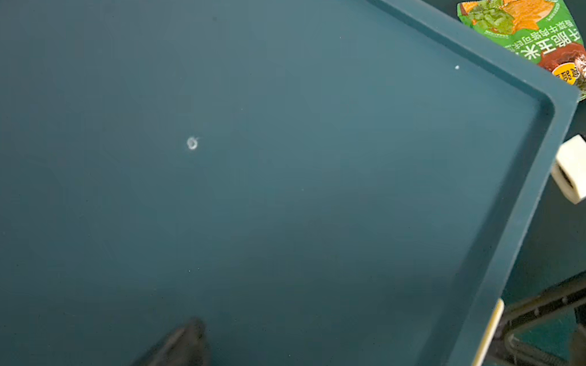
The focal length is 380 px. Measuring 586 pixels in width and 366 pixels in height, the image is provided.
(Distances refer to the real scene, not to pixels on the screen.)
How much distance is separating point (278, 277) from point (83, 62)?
10.0 centimetres

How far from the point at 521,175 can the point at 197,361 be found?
106 millimetres

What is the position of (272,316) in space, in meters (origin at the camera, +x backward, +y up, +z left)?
(-0.116, -0.034, 0.004)

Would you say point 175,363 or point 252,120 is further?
point 252,120

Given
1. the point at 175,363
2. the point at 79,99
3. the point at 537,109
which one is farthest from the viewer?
the point at 79,99

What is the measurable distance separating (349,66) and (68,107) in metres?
0.094

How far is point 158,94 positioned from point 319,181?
6.3 cm

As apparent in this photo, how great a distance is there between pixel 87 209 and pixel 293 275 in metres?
0.064

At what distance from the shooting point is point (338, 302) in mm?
115

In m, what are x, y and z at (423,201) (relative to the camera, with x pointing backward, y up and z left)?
(-0.120, -0.006, -0.042)

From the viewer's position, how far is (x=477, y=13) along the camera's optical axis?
379mm

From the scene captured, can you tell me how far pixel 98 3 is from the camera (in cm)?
16.1

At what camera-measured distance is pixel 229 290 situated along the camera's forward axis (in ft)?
0.395

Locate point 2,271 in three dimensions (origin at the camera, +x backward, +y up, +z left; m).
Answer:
(-0.131, -0.021, 0.075)

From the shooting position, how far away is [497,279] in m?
0.105

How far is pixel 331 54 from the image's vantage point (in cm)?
14.1

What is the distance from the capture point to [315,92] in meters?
0.137

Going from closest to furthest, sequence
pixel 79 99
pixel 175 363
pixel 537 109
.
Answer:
pixel 175 363 < pixel 537 109 < pixel 79 99

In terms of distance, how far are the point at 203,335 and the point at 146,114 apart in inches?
2.80

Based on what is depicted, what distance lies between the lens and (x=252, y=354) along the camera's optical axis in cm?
11.4

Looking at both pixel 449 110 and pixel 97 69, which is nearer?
pixel 449 110

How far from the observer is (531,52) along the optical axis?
0.340 meters

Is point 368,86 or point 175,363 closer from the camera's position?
point 175,363
